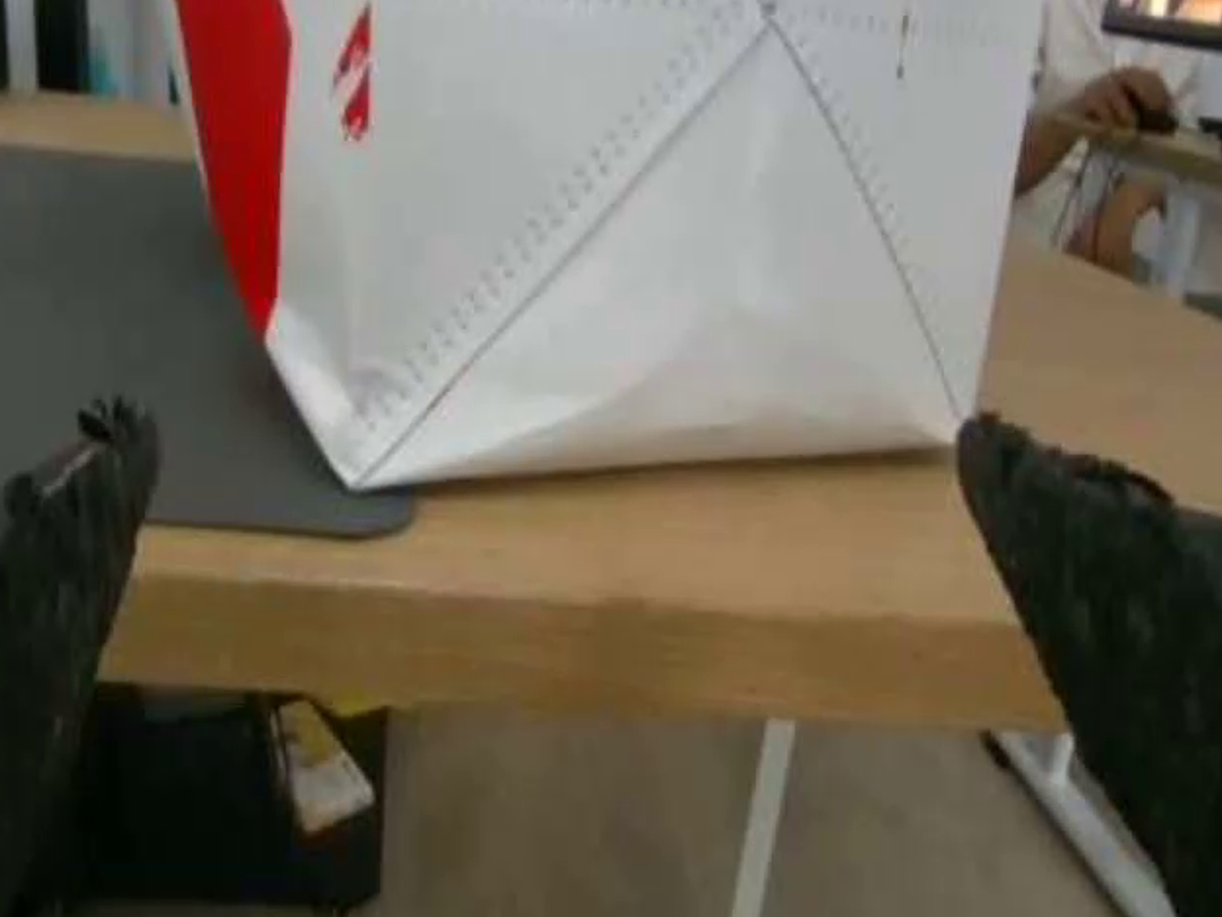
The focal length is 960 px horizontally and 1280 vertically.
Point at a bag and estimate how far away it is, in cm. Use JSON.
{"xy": [629, 128], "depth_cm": 22.5}
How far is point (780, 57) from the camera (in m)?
0.23
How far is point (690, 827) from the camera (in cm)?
142.2
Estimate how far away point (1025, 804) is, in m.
1.53
